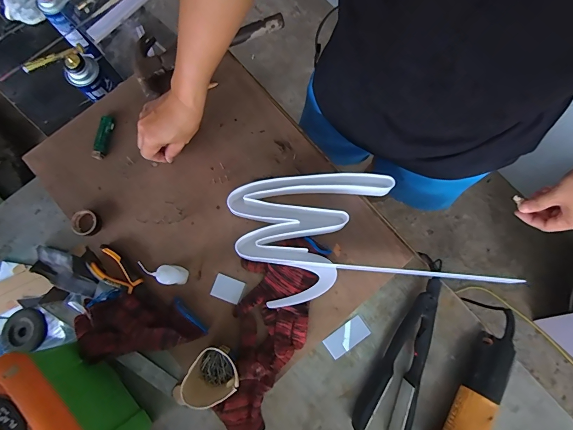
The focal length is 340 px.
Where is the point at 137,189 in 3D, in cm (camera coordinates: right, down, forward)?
(-26.7, -4.6, 60.2)

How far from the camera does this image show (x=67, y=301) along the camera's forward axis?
1.844 feet

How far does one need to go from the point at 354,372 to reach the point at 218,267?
0.291m

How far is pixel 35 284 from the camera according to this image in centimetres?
58.9

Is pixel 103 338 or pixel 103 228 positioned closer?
pixel 103 338

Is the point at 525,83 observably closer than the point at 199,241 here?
Yes

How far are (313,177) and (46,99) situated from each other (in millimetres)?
739

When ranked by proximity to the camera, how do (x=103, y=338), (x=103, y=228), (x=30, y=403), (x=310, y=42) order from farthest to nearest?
(x=310, y=42) → (x=103, y=228) → (x=103, y=338) → (x=30, y=403)

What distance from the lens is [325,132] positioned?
2.250 ft

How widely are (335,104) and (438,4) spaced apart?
318 millimetres

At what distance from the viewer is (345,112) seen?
22.03 inches

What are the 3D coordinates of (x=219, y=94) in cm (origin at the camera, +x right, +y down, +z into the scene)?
(-12.7, -22.8, 63.7)

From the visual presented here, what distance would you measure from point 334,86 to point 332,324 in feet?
1.283

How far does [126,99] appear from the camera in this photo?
0.632 meters

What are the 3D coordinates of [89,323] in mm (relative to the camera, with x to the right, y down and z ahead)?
(-318, 175, 542)

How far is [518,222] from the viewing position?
1.327 m

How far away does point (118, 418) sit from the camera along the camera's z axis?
1.595ft

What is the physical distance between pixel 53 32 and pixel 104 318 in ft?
2.648

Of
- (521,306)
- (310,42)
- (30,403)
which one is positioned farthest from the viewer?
(310,42)

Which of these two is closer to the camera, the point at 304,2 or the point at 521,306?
the point at 521,306

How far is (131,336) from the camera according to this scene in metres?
0.536

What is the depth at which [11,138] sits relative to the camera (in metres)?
1.288

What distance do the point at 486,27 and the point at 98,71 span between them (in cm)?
70.2
